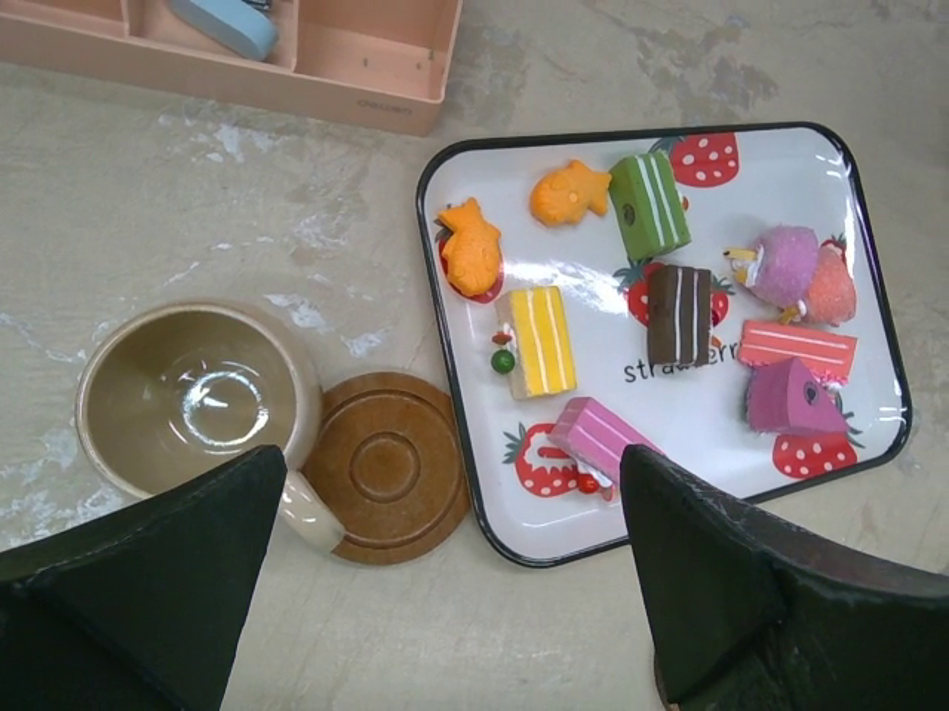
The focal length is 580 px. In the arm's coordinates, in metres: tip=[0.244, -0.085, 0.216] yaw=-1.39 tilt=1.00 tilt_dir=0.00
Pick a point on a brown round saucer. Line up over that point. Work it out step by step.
Brown round saucer: at (383, 465)
Spot straight below the gripper: (369, 450)
Offset right in the picture ≈ 0.008 m
Offset up in the picture ≈ -0.009 m
Picture right, in the arm's axes = (cos(yaw), sin(yaw)) = (cos(-1.39), sin(-1.39)) = (0.180, -0.984)
Picture up, in the arm's axes = (-sin(yaw), cos(yaw)) = (0.984, 0.180)
Move = offset right * picture right + offset up * picture up = 0.008 * (0.180, -0.984) + (-0.009) * (0.984, 0.180) = (-0.007, -0.009) m
New position = tip + move = (0.244, -0.085) + (-0.007, -0.009) = (0.237, -0.094) m
Length of the move = sqrt((-0.007)^2 + (-0.009)^2) = 0.011 m
Lined up to begin with (within 0.02 m)? 0.011 < 0.02, so yes
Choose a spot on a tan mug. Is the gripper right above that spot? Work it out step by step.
Tan mug: at (196, 384)
Spot straight below the gripper: (369, 450)
Offset right in the picture ≈ -0.093 m
Offset up in the picture ≈ 0.035 m
Picture right, in the arm's axes = (cos(yaw), sin(yaw)) = (cos(-1.39), sin(-1.39)) = (0.180, -0.984)
Picture up, in the arm's axes = (-sin(yaw), cos(yaw)) = (0.984, 0.180)
Move = offset right * picture right + offset up * picture up = -0.093 * (0.180, -0.984) + 0.035 * (0.984, 0.180) = (0.018, 0.098) m
New position = tip + move = (0.244, -0.085) + (0.018, 0.098) = (0.262, 0.013) m
Length of the move = sqrt(0.018^2 + 0.098^2) = 0.100 m
Lined up (within 0.02 m)? 0.100 >= 0.02, so no
